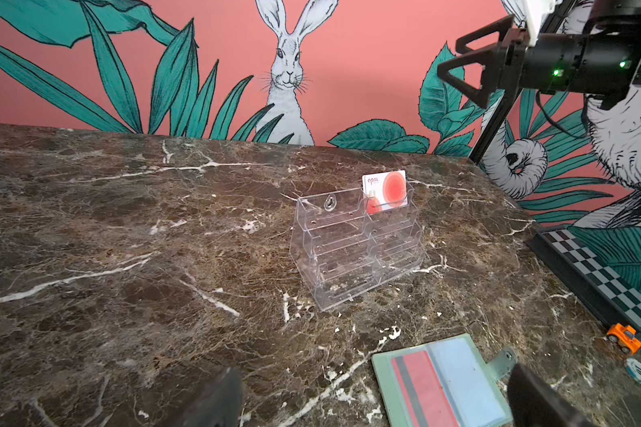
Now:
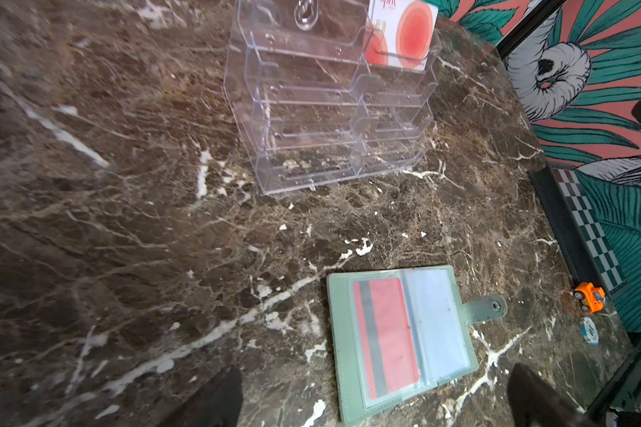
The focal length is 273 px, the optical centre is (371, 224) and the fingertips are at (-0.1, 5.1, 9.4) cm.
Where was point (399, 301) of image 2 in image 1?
[429, 368]
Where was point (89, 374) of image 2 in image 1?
out of view
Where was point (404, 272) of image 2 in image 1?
[429, 345]
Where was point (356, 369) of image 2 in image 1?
[406, 424]
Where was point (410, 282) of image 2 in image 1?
[435, 352]
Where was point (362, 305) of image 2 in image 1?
[400, 374]
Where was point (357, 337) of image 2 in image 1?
[401, 400]
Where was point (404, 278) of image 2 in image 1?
[429, 350]
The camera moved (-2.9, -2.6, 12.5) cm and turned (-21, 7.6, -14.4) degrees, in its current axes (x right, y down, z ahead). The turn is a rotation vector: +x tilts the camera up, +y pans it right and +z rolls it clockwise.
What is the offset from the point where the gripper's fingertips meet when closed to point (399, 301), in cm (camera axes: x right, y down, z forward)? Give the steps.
In image 1: (429, 368)
Lens distortion: small, but non-square pixels can throw off triangulation
Depth by eye ~ 25.6 cm
Right of the camera ~ 2.6 cm
Down from the camera ~ 6.8 cm
Offset = (right, down, depth) - fingertips = (2.6, 6.8, 25.6) - (-0.1, 5.1, 9.4) = (2.7, 1.7, 16.2) cm
Would closing now pinch that exact spot? no
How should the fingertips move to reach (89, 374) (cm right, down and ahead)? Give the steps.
In image 1: out of view, so can't triangulate
Depth by eye ~ 14.3 cm
Right of the camera ~ -14.8 cm
Down from the camera ~ 7.4 cm
Offset = (right, down, depth) - fingertips = (-14.8, 7.4, 14.3) - (-0.1, 5.1, 9.4) = (-14.7, 2.3, 4.9) cm
Would closing now pinch that exact spot? no
